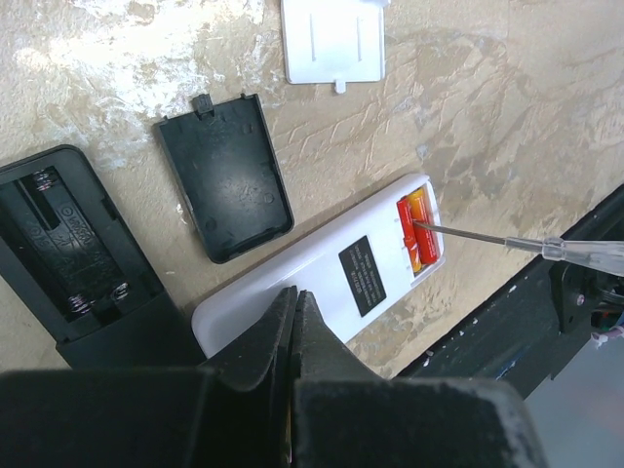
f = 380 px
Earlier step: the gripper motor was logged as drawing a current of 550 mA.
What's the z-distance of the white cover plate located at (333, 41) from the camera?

Approximately 6.2 in.

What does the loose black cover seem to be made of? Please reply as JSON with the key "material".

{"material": "plastic"}

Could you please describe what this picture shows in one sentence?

A white remote-like device with red and orange batteries in its open compartment lies on a mottled beige surface near a black device with an empty compartment and two loose covers, while a thin metal tool touches the batteries.

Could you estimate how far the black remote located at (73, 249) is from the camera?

Approximately 4.7 in.

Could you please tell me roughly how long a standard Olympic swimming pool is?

About 50 metres

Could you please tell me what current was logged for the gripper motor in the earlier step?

The logged gripper motor current was 550 mA.

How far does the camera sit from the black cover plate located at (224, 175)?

Approximately 5.7 in.

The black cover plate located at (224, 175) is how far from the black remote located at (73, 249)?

Approximately 2.2 in.

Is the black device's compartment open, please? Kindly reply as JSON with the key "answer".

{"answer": "yes"}

